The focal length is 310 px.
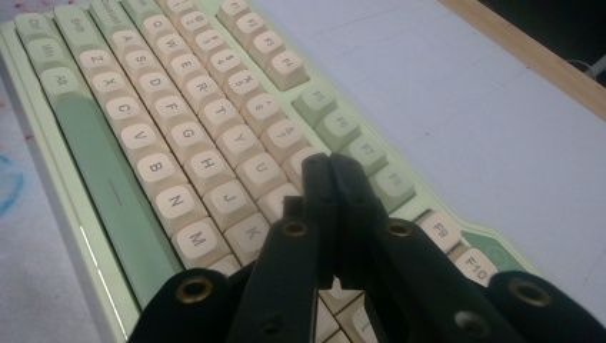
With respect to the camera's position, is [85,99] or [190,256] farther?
[85,99]

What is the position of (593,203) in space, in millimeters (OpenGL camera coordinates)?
(193, -21, -204)

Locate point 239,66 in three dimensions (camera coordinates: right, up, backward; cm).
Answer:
(-3.4, 5.6, -16.5)

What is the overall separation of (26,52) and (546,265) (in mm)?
307

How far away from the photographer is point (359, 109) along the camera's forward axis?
0.697 feet

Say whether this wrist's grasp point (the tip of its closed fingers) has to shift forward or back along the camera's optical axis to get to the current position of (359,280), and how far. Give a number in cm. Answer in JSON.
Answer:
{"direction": "back", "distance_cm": 3.2}

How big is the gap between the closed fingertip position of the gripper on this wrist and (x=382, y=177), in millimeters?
38

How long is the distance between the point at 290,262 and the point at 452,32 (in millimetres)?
300

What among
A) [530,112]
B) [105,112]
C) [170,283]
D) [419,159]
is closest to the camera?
[170,283]

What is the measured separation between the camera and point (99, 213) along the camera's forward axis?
125 millimetres

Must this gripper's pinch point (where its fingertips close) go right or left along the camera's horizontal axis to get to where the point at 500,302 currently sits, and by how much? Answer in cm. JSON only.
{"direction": "right", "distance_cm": 2.8}

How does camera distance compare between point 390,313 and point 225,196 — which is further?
point 225,196

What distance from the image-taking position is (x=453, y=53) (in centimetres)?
26.7

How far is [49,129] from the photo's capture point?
0.142 m

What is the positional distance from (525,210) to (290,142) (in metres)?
0.156

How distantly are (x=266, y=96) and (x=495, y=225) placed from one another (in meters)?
0.151

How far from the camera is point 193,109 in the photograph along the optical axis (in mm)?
156

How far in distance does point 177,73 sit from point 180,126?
0.116 feet

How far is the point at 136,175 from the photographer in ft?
0.441

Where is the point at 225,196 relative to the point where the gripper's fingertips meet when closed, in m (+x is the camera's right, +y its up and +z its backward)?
(-0.041, -0.004, -0.017)

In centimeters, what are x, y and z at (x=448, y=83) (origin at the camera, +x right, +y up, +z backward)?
(11.5, 6.9, -24.4)

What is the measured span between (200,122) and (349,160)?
84 mm

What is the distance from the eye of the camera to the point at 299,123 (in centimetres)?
15.6

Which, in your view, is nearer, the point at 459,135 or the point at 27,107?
the point at 27,107

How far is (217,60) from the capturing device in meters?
0.165

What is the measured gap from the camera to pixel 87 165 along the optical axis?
0.425ft

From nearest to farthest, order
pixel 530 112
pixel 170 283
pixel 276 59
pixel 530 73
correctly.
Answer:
pixel 170 283 → pixel 276 59 → pixel 530 112 → pixel 530 73
